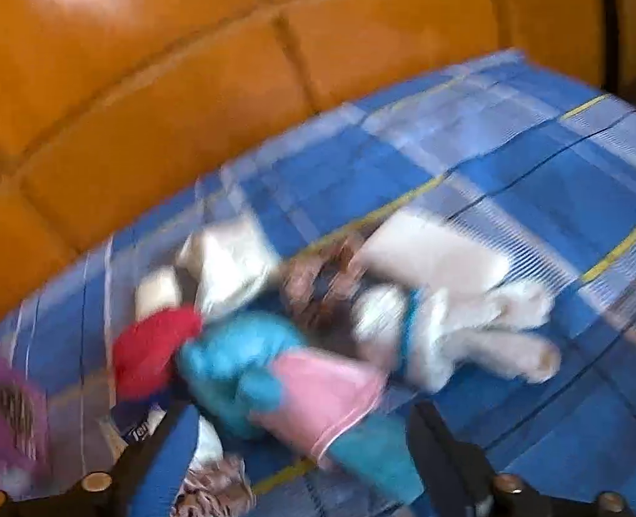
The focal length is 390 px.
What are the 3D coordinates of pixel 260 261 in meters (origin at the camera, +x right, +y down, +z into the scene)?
(-0.043, 0.002, 0.283)

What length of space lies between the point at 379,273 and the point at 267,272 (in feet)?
0.27

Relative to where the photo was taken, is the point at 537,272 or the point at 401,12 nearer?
the point at 537,272

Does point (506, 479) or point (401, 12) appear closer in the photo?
point (506, 479)

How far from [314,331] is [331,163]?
0.639 feet

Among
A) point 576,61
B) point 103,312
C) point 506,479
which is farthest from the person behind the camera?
point 576,61

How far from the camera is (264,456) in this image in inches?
7.71

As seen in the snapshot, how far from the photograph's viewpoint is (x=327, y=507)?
0.17 m

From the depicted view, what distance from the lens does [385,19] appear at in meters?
0.44

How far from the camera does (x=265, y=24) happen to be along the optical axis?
0.40 m

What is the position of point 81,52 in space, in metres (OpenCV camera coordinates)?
(-0.258, -0.241, 0.326)

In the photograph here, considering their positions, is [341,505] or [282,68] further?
[282,68]

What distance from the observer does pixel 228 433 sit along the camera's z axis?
0.21 metres

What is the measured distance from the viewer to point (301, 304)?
0.795 feet

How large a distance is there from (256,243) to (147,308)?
0.10 metres

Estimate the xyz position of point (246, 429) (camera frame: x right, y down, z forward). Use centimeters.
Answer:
(-3.8, 9.0, 18.6)

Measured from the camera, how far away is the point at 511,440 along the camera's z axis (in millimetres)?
158

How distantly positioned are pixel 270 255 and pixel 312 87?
281mm

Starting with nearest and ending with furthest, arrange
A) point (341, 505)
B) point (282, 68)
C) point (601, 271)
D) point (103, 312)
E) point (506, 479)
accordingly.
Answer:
point (506, 479) < point (341, 505) < point (601, 271) < point (103, 312) < point (282, 68)

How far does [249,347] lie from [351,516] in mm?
102

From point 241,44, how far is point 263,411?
41.0 cm

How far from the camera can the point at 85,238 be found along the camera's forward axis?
449 mm

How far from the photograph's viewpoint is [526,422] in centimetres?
16.1
